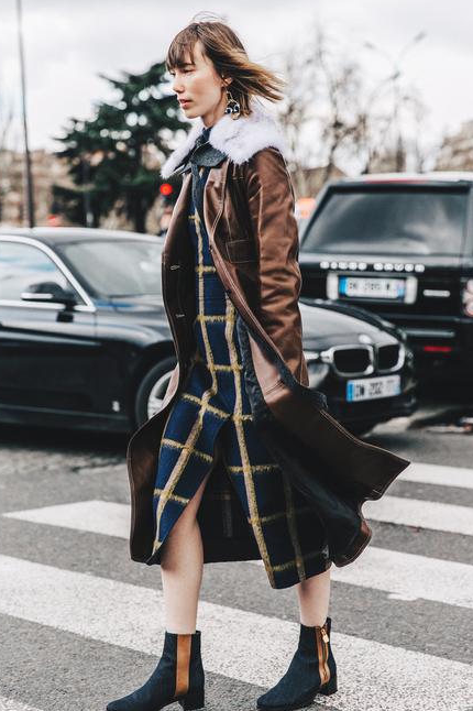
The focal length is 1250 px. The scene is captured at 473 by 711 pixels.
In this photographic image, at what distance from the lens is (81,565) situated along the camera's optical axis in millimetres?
5362

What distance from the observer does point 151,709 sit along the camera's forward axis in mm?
3405

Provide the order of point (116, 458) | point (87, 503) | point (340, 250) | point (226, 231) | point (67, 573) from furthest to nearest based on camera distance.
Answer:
point (340, 250), point (116, 458), point (87, 503), point (67, 573), point (226, 231)

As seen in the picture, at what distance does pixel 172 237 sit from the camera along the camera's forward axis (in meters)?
3.45

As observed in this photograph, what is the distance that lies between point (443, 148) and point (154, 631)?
43.9 meters

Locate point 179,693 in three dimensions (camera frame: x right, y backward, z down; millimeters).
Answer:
(-155, -3426, 925)

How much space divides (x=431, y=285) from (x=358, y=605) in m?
5.04

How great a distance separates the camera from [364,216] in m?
9.96

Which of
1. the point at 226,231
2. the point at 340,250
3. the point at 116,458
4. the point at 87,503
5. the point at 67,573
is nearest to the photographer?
the point at 226,231

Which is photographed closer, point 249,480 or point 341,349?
point 249,480

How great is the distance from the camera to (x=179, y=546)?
134 inches

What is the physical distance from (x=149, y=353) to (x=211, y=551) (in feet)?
14.4

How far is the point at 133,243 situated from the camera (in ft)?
29.0

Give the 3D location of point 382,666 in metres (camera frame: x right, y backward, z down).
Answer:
(0.46, -3.91, 0.97)

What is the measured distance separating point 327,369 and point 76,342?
165 cm

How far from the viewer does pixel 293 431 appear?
10.7 feet

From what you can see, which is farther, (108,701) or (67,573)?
(67,573)

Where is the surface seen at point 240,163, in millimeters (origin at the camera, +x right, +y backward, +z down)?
(10, -3309, -508)

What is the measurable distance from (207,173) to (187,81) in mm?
252

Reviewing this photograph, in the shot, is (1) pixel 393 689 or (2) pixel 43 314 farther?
(2) pixel 43 314

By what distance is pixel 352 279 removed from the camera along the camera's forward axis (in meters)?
9.65

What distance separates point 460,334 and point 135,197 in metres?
41.0

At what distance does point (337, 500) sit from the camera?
3.37m
